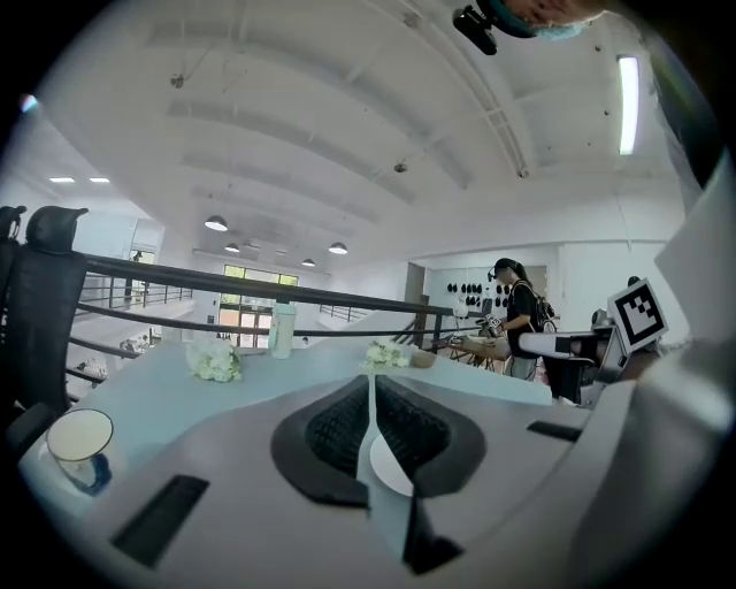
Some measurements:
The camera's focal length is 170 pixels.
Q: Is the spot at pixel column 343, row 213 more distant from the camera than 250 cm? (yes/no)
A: yes
